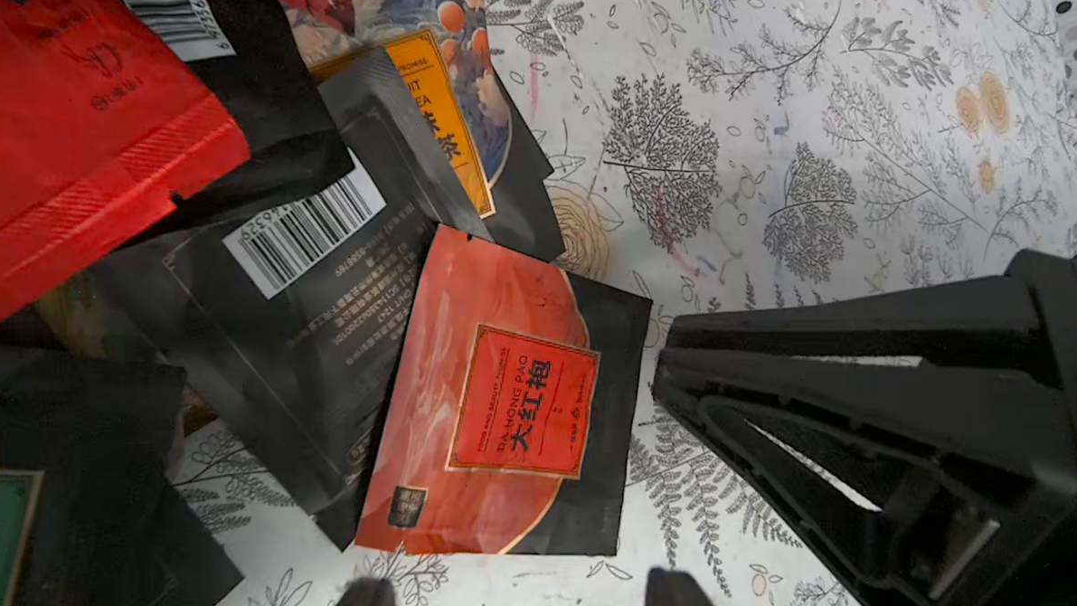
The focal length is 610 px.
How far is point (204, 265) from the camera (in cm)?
13.2
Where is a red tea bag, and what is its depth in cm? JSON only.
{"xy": [4, 163], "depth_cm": 10.0}
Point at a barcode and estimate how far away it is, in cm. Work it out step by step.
Location: (294, 234)
Edges: (245, 270), (372, 179)
Apparent span = √((372 - 245)² + (270 - 179)²) = 156 px
True span ≈ 3.5 cm
Distance from the camera = focal length · true span / apparent span = 610 · 3.5 / 156 = 13.7 cm
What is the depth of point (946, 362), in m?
0.141
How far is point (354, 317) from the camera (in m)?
0.150
